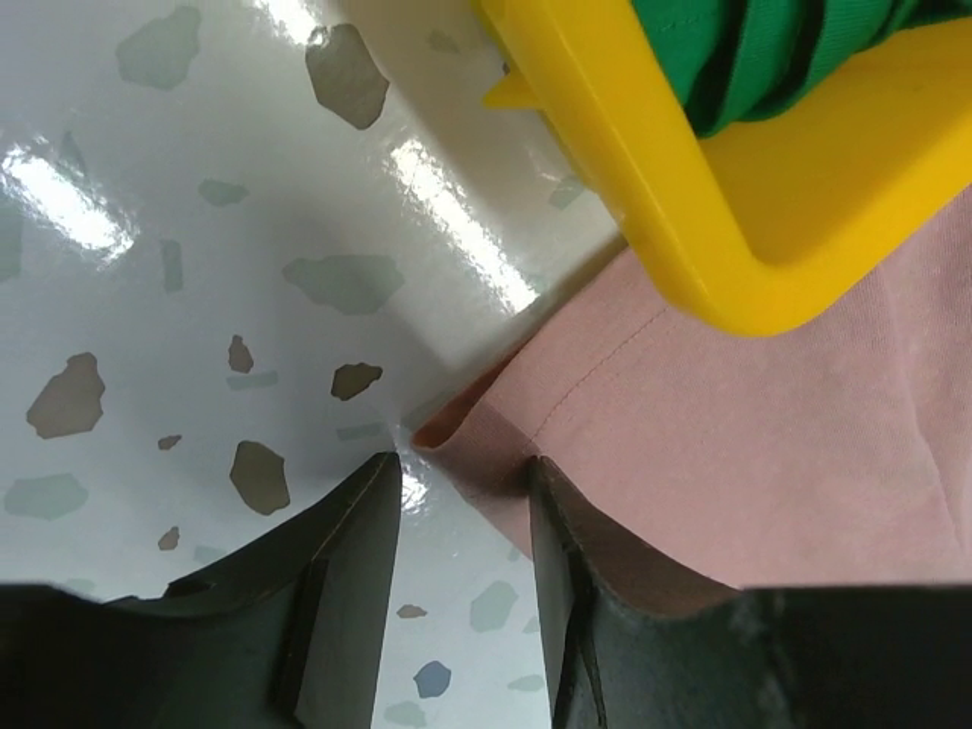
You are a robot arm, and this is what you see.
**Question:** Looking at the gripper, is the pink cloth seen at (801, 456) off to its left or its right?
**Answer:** right

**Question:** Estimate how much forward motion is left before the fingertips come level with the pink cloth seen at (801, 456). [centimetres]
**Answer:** 2.5

